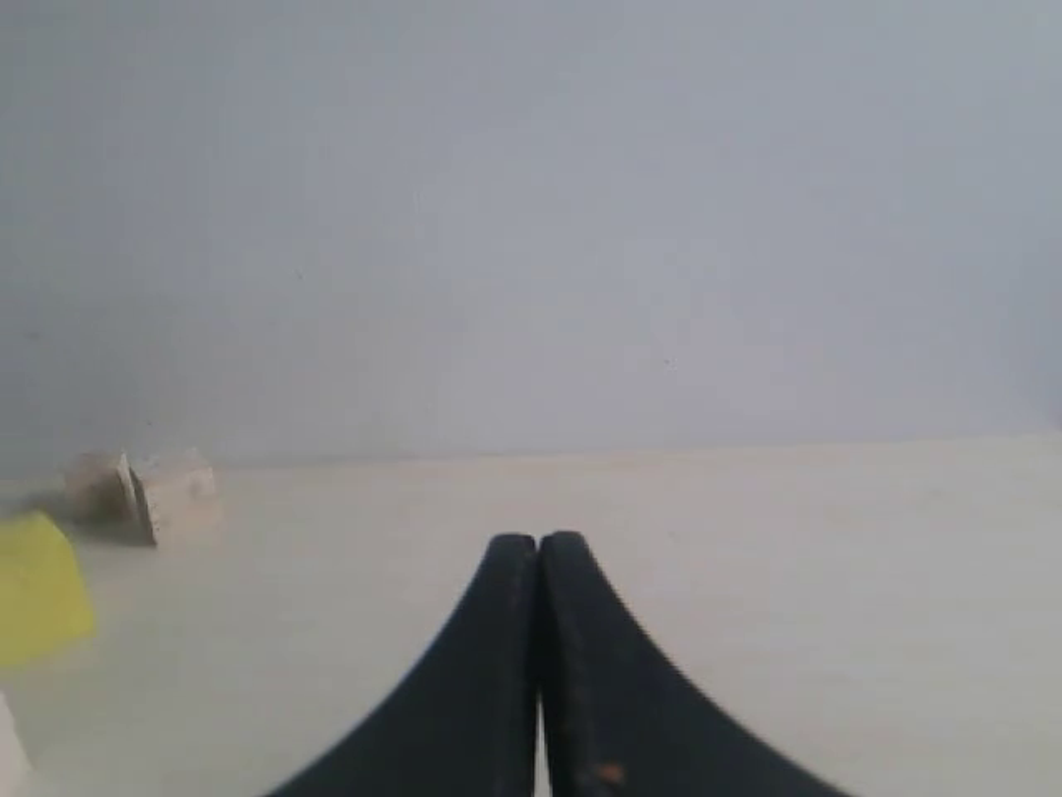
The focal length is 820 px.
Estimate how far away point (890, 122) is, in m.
0.619
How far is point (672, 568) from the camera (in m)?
0.541
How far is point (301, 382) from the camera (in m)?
0.707
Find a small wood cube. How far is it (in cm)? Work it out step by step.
Pixel: (175, 488)
Edges: (165, 456), (185, 534)
Span in pixels = √((185 - 165)² + (534 - 456)²) = 81 px
Physical span ≈ 6.2 cm
Distance = focal length · physical span / span in pixels = 820 · 6.2 / 81 = 62.8 cm
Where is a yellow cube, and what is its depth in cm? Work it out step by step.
Pixel: (45, 610)
Edges: (47, 517), (47, 651)
Span in pixels = 651 - 517 = 134 px
Physical span ≈ 8.2 cm
Distance = focal length · physical span / span in pixels = 820 · 8.2 / 134 = 50.2 cm
